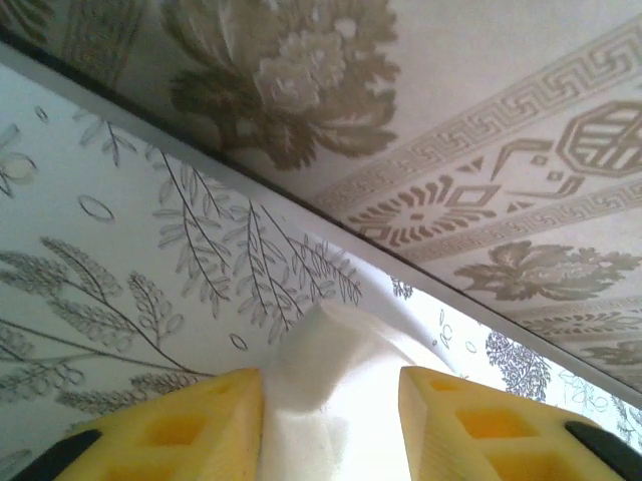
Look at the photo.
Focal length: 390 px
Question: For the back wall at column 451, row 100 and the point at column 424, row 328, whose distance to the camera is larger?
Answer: The point at column 424, row 328.

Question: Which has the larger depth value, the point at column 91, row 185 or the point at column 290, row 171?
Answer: The point at column 290, row 171.

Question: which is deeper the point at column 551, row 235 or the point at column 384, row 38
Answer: The point at column 551, row 235.

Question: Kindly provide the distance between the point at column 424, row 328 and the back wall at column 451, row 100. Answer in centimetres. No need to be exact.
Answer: 9 cm.

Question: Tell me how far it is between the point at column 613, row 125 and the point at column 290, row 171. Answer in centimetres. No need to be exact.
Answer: 9 cm.

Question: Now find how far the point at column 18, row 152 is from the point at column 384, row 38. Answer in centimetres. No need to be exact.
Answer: 8 cm.

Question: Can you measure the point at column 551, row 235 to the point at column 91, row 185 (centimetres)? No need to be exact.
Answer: 15 cm.

